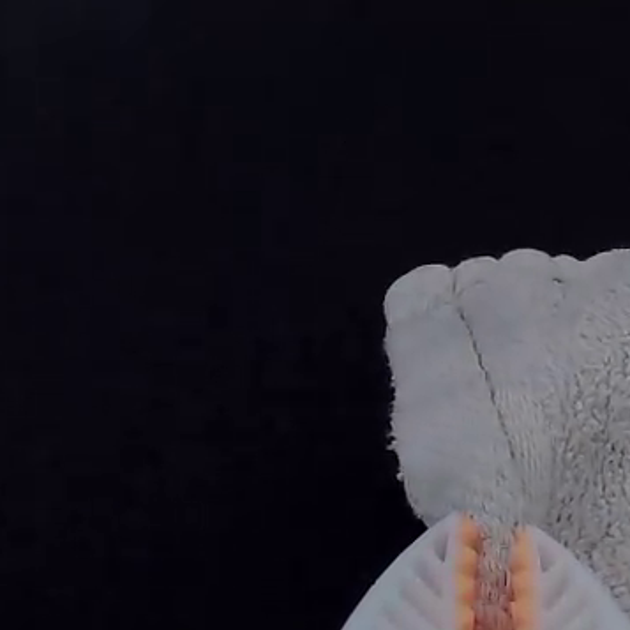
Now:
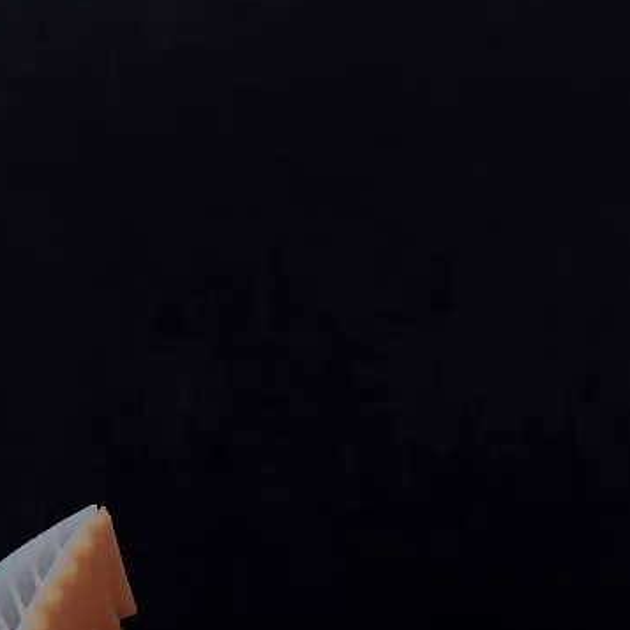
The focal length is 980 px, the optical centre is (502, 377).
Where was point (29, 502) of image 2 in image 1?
out of view
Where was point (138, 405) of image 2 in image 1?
out of view
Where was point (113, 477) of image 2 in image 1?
out of view
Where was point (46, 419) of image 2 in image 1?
out of view
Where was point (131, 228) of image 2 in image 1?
out of view
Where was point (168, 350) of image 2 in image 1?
out of view
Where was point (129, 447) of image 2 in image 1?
out of view
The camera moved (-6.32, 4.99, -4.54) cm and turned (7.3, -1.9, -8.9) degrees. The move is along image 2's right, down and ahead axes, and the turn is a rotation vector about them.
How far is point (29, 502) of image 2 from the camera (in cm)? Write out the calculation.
Same point in image 1: out of view, so can't triangulate
Estimated depth ≈ 19.3 cm
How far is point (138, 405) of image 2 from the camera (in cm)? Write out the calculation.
Same point in image 1: out of view, so can't triangulate
Estimated depth ≈ 21.2 cm
